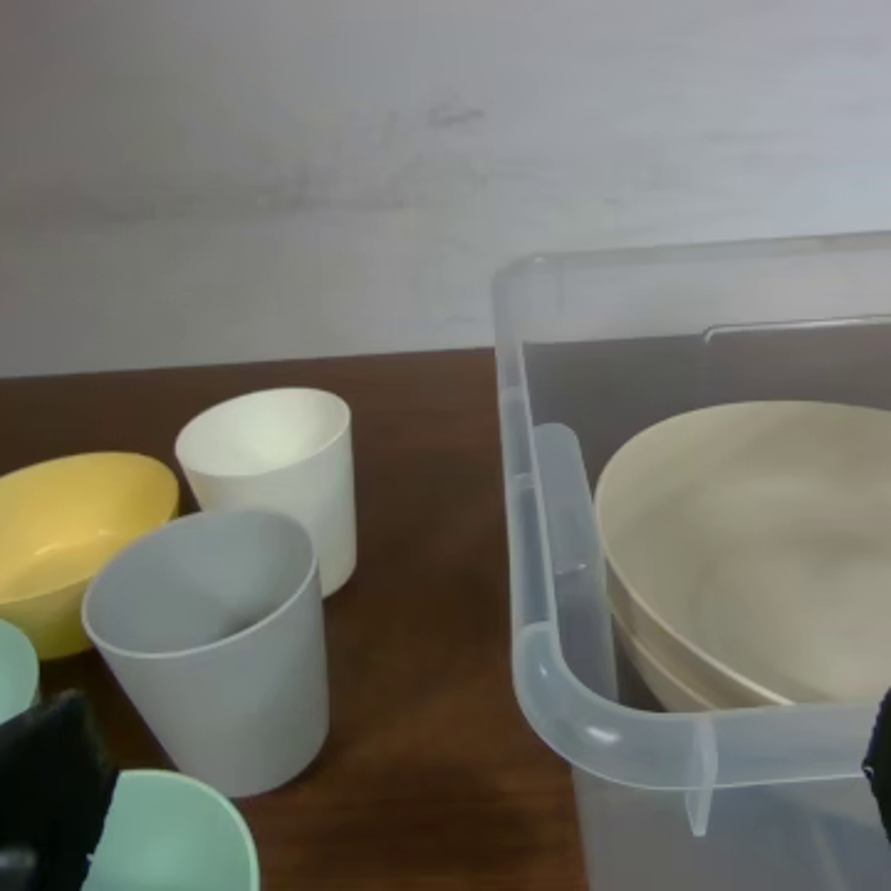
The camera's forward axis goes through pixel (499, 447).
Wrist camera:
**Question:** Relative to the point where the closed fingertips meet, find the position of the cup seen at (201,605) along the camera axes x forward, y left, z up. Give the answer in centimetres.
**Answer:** 20.4, 11.0, -2.5

